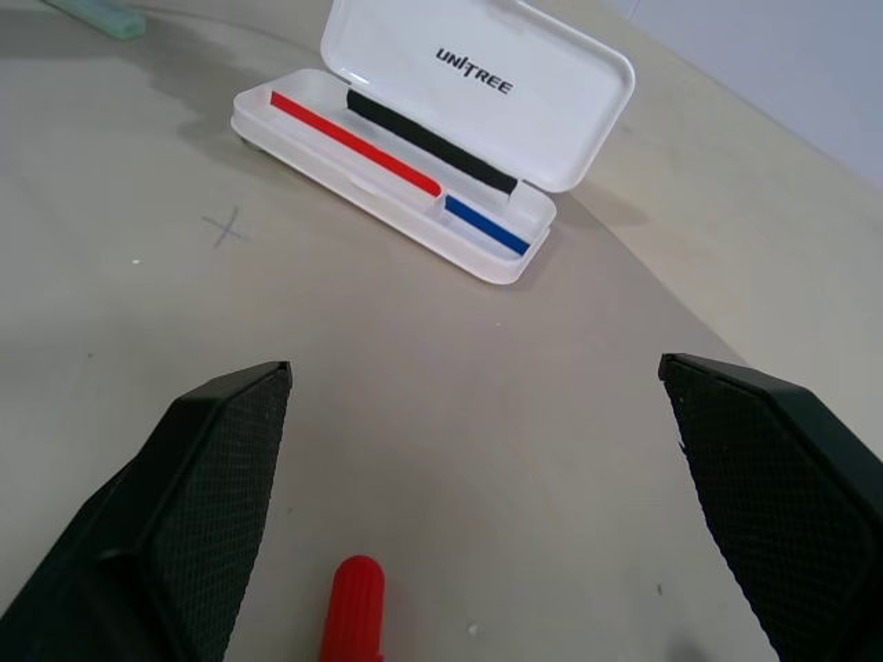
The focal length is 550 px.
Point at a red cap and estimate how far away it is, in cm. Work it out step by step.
Position in the image: (355, 610)
Edges: (327, 607), (382, 609)
Size in pixels = sqrt((382 - 327)^2 + (609 - 607)^2) = 55 px
Physical size: about 1.6 cm
Depth = focal length * physical size / size in pixels = 550 * 1.6 / 55 = 16.0 cm
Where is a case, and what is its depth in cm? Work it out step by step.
Position in the image: (429, 124)
Edges: (323, 33), (577, 183)
Size in pixels = sqrt((577 - 323)^2 + (183 - 33)^2) = 295 px
Physical size: about 17.4 cm
Depth = focal length * physical size / size in pixels = 550 * 17.4 / 295 = 32.4 cm
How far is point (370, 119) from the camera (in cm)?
33.5
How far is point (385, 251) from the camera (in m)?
0.285
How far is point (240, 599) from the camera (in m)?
0.075
